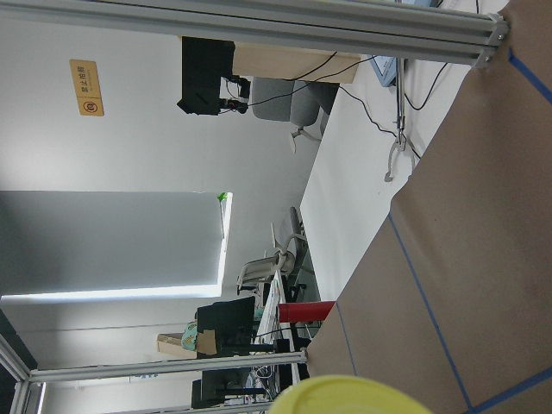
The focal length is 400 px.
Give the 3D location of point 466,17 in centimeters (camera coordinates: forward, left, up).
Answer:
(52.3, -24.9, 24.8)

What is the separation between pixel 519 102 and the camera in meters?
0.526

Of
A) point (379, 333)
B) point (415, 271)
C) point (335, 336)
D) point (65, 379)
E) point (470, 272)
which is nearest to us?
point (470, 272)

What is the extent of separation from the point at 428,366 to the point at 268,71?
0.930 metres

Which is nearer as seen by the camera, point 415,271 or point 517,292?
point 517,292

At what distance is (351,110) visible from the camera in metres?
1.310

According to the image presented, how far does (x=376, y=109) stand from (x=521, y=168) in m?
0.659

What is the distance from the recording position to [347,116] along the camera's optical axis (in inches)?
53.15

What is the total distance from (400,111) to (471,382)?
0.606 metres

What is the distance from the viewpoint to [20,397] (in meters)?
1.203

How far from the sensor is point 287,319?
132.9 centimetres

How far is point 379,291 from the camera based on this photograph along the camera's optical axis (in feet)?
2.993

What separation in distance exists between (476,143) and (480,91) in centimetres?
7.7

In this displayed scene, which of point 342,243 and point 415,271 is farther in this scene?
point 342,243

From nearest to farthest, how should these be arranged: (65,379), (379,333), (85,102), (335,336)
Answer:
(379,333) → (335,336) → (65,379) → (85,102)

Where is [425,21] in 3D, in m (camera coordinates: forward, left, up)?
(0.511, -0.191, 0.236)

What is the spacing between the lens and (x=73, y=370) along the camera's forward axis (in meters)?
1.305

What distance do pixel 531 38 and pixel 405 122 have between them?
0.489 m

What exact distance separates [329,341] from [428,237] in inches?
24.60

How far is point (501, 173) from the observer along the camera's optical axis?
21.97 inches

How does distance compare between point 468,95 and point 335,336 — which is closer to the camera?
point 468,95

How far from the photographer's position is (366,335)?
97.2 cm

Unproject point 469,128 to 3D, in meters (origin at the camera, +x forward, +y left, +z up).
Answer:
(0.620, -0.299, 0.121)
